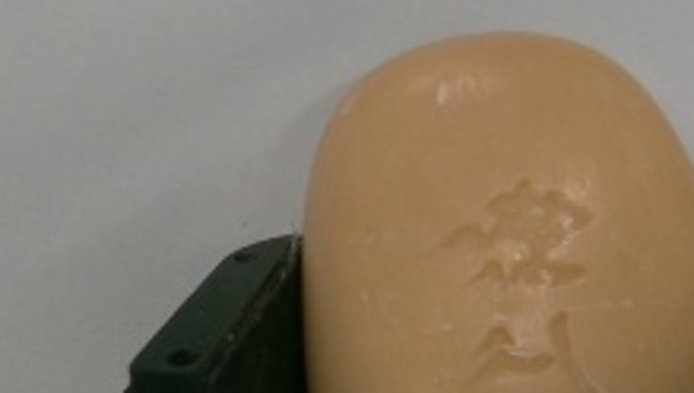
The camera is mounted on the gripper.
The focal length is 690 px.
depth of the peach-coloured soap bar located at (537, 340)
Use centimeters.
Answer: About 6.9 cm.
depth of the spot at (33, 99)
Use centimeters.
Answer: About 13.3 cm.
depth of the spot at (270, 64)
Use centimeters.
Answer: About 13.0 cm.
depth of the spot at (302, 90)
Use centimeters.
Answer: About 12.7 cm.
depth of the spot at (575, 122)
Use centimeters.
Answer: About 8.2 cm.
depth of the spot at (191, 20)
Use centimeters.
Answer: About 13.6 cm.
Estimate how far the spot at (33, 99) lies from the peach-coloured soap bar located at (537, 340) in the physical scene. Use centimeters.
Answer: About 10.3 cm.
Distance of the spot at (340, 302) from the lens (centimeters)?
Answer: About 7.9 cm.
